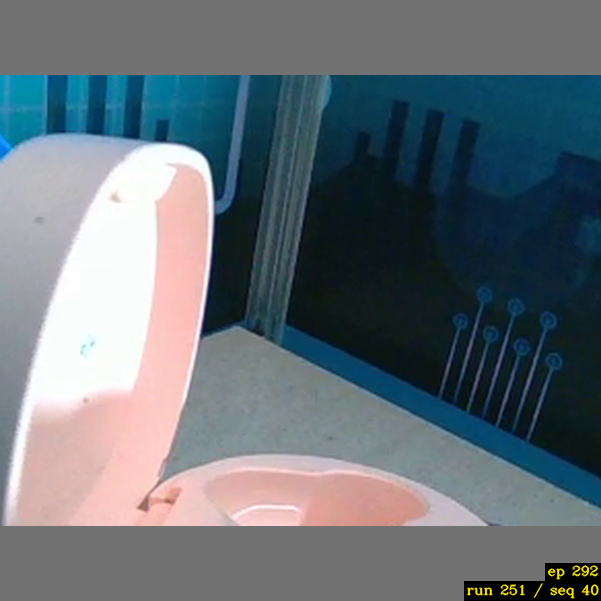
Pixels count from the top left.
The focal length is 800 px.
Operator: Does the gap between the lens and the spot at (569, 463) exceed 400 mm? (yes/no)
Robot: yes
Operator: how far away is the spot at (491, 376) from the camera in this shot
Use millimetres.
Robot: 862
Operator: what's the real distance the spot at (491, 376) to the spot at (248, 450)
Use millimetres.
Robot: 289
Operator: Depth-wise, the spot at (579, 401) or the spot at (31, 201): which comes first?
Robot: spot at (31, 201)
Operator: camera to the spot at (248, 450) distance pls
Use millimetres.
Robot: 734
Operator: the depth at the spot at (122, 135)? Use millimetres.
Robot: 773
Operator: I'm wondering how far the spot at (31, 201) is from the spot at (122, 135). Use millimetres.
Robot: 750
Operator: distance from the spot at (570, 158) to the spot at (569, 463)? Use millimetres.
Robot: 310
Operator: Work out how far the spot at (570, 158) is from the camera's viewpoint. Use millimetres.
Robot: 763
